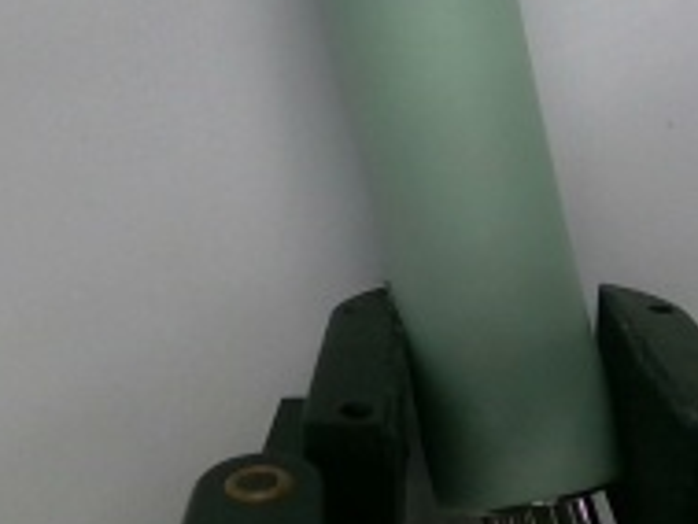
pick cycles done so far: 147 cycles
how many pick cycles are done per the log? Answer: 147 cycles have been done so far.
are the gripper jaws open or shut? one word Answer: Open
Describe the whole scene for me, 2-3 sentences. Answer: A smooth, pale green cylindrical object sits between two black gripper fingers and runs up out of the top of the frame at a slight tilt. Something shiny and ridged shows at its lower end. The background is a plain light grey surface with a soft shadow to the left of the object.
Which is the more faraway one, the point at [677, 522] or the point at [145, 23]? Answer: Of the point at [677, 522] and the point at [145, 23], the more distant from the viewpoint is the point at [145, 23].
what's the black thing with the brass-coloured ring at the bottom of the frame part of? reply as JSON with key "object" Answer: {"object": "gripper"}
